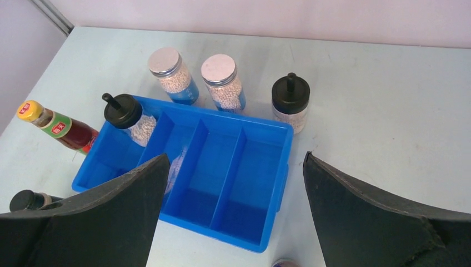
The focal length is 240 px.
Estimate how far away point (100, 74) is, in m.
0.633
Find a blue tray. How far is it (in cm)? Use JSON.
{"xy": [226, 148], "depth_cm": 47.6}
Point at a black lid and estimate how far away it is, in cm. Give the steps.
Location: (290, 90)
Opposite edges: (271, 93), (309, 93)
Size in pixels = 309 - 271 = 38 px
Real size ≈ 6.0 cm
Depth = focal length × real size / size in pixels = 240 × 6.0 / 38 = 37.9 cm
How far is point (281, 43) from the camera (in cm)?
57.1
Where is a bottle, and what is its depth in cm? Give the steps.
Location: (71, 132)
Opposite edges: (50, 136), (61, 114)
Size in pixels = √((61 - 50)² + (136 - 114)²) = 25 px
Real size ≈ 4.0 cm
Depth = focal length × real size / size in pixels = 240 × 4.0 / 25 = 38.4 cm
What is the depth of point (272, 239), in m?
0.398
